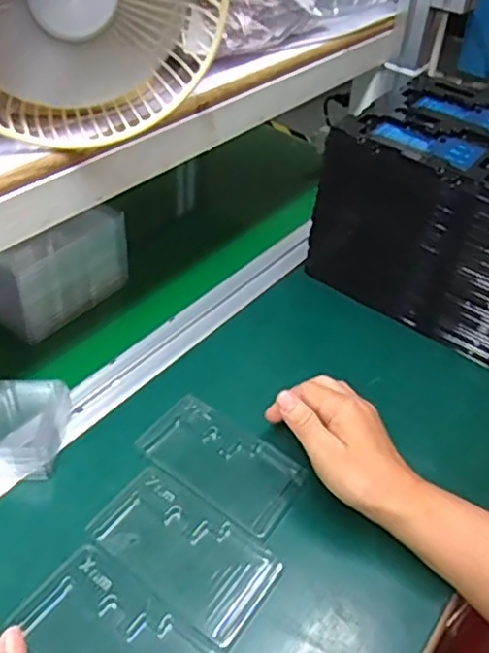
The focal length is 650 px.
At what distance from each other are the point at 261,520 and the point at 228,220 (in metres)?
0.710

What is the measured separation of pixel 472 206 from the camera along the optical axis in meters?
0.557

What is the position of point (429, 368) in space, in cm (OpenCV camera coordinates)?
(18.0, 3.9, 63.9)

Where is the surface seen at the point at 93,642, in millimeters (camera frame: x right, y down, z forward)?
(-94, 195, 436)

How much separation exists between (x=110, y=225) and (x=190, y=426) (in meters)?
0.217

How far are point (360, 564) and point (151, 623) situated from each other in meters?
0.150

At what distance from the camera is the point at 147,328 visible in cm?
118.5

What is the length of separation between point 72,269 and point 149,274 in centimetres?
53.2

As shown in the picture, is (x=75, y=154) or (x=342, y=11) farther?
(x=342, y=11)

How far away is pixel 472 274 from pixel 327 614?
0.315 m

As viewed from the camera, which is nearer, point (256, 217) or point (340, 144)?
point (340, 144)

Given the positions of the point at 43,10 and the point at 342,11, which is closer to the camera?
the point at 43,10

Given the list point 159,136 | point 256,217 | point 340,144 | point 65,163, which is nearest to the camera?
point 65,163

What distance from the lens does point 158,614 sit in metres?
0.448

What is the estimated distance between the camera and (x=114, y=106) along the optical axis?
476 millimetres

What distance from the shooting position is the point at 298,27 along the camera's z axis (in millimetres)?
628

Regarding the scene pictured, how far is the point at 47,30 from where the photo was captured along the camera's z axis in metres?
0.394

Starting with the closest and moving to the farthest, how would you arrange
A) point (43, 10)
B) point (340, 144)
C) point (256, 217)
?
point (43, 10) → point (340, 144) → point (256, 217)

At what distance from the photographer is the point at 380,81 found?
2.530ft

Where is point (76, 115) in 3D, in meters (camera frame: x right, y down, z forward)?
(-0.124, -0.156, 0.470)

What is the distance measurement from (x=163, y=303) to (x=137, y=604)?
770mm

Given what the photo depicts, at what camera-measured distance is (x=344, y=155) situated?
0.611 m

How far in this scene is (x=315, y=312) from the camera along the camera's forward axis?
69.1cm
